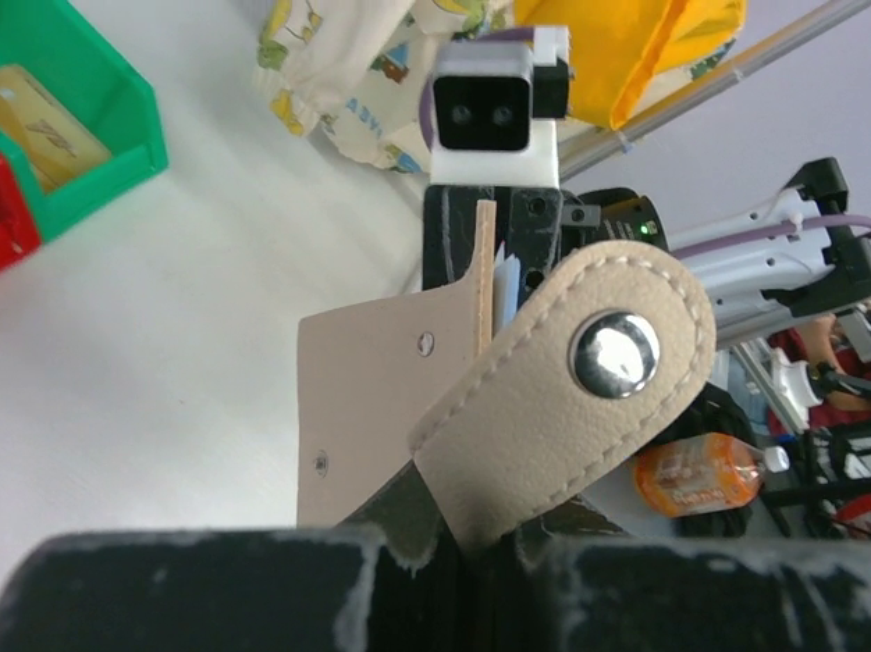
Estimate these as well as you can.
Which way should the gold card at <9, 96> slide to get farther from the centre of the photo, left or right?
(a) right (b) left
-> (b) left
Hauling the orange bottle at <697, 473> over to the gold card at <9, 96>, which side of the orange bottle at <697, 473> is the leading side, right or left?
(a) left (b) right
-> (a) left
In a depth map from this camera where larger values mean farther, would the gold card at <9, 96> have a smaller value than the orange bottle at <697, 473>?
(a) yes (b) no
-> (a) yes
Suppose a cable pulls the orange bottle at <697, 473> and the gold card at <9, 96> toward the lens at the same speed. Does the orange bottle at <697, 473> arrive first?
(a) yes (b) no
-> (b) no
